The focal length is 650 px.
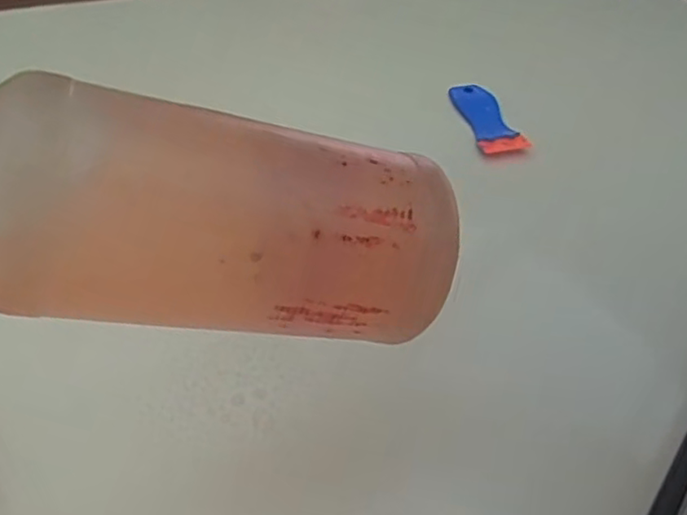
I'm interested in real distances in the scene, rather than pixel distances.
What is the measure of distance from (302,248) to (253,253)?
18 mm

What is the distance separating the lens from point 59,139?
0.686 ft

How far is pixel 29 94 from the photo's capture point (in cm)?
21.6

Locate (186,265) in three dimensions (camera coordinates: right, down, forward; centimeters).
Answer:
(-5.3, 0.3, 22.2)

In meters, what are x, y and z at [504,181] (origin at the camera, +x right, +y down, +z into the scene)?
(0.129, -0.061, 0.513)

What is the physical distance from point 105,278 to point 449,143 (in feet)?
1.118

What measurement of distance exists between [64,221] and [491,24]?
37.0cm

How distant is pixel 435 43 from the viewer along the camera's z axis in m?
0.505

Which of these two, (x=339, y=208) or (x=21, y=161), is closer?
(x=21, y=161)

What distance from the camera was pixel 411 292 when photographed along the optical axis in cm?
25.3

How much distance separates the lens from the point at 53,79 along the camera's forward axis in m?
0.225

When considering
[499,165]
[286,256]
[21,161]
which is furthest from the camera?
[499,165]

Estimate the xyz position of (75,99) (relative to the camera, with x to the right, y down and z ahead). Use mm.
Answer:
(-88, -52, 218)

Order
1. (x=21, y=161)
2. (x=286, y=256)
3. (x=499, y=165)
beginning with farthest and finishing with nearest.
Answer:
(x=499, y=165) → (x=286, y=256) → (x=21, y=161)

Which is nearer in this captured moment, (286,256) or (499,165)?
(286,256)

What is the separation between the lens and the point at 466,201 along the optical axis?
52.4 centimetres

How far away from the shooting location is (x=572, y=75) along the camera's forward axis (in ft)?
1.646

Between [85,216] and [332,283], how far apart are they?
8.6 cm

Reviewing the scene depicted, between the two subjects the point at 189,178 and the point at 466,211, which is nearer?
the point at 189,178

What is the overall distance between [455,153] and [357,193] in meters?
0.279

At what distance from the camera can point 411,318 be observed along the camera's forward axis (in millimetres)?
261

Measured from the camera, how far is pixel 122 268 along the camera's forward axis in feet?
0.719

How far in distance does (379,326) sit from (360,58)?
334 mm
